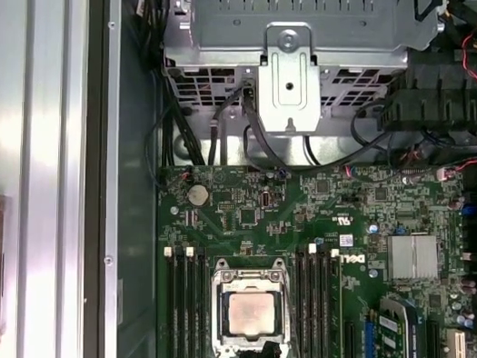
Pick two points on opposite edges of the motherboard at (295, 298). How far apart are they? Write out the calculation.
True span: about 31.0 cm
Edge pixels: (156, 297), (470, 300)
Span in the image = sqrt((470 - 156)^2 + (300 - 297)^2) = 314 px
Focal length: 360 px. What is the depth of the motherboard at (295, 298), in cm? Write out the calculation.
Distance from the camera = focal length * true span / span in the image = 360 * 31.0 / 314 = 35.5 cm
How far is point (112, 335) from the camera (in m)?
0.202
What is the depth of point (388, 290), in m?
0.354
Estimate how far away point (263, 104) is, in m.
0.279
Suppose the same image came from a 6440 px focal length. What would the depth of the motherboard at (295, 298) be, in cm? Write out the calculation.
Distance from the camera = focal length * true span / span in the image = 6440 * 31.0 / 314 = 635.8 cm
